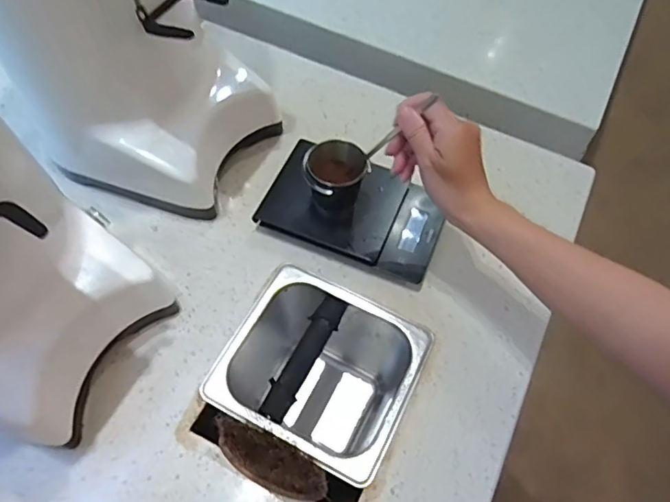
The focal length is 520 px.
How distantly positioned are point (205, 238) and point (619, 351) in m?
0.397

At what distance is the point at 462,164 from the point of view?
0.421 metres

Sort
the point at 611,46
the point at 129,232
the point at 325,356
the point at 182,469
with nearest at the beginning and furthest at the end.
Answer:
the point at 182,469, the point at 129,232, the point at 325,356, the point at 611,46

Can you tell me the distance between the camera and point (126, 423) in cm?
46.0

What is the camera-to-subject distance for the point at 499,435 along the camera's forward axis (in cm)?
46.7

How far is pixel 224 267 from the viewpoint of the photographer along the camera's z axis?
53.9 centimetres

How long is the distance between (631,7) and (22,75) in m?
0.784

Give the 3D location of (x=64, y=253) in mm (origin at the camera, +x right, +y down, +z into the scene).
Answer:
(-231, 2, 442)

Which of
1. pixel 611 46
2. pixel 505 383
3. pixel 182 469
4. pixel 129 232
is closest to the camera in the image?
pixel 182 469

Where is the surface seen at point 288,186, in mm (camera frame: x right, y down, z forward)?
(-50, -71, 564)

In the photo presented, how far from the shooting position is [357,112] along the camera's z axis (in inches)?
25.45

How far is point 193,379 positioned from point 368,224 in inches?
9.28

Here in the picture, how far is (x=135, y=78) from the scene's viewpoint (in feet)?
1.609

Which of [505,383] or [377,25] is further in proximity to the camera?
[377,25]

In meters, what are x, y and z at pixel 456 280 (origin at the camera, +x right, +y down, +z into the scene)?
(0.127, 0.030, 0.542)

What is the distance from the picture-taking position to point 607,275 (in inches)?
15.09

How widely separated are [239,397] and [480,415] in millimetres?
224

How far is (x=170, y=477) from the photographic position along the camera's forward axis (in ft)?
1.443

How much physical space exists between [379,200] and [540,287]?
0.213 metres

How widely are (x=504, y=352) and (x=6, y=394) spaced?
43.4 cm

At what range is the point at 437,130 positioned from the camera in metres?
0.422

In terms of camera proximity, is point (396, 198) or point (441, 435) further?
point (396, 198)

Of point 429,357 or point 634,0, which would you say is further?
point 634,0
